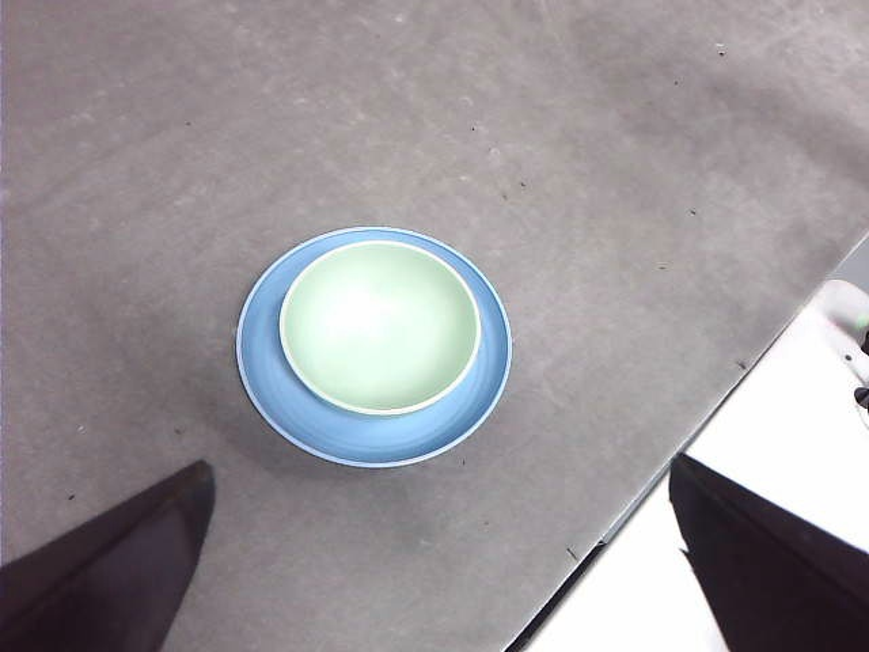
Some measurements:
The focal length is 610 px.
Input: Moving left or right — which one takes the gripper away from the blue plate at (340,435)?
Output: right
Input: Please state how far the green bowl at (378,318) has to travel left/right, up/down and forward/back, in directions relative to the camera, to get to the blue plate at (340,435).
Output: left: 20 mm, down: 81 mm and back: 52 mm
